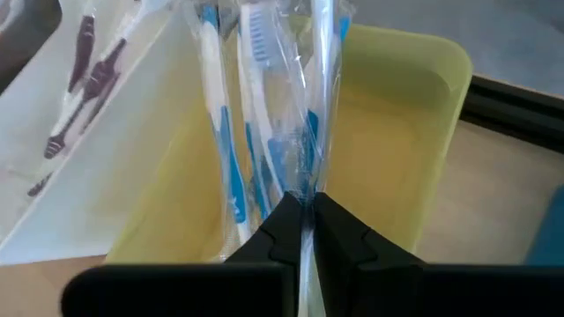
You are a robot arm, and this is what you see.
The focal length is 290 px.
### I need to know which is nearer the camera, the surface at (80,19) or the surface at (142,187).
surface at (142,187)

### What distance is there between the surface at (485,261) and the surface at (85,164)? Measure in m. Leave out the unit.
0.224

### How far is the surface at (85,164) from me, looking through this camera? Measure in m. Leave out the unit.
0.155

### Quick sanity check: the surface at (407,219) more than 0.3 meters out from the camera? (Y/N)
N

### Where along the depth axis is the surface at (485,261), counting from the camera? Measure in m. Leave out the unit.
0.154

